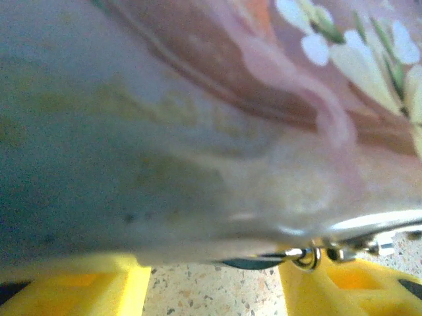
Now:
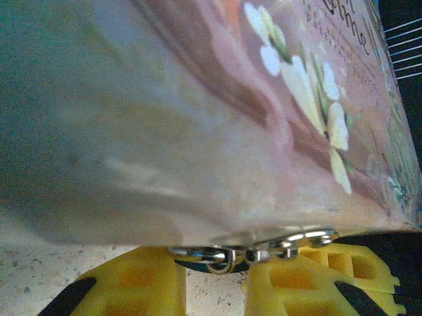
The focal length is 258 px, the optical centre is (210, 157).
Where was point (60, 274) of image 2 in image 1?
[231, 309]
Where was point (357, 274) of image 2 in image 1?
out of view
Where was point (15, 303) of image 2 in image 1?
out of view
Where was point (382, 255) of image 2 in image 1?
out of view
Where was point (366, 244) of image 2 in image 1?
out of view
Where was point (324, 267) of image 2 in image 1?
moved
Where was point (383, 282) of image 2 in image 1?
out of view
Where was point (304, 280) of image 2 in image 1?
on the gripper
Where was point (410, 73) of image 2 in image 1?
out of view
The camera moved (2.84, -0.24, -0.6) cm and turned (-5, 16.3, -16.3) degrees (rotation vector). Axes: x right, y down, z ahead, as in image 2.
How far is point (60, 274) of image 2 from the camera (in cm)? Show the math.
Match in image 1: (231, 309)
Lens distortion: small
Corrected for the turn = (231, 309) rotated by (5, -16.3, 16.3) degrees = (118, 275)
Shift in x = 118 - 60 = 58 px
Pixels from centre = 118 - 210 = -92 px
Depth = (focal length * move right - pixels from centre * move ahead) / shift = (258 * 2.84 - (-92) * (-0.6)) / 58 = (732.72 - 55.2) / 58 = 677.52 / 58 = 11.7 cm
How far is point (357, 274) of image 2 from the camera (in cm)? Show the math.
Match in image 1: out of view, so can't triangulate
Depth by eye: about 12.2 cm
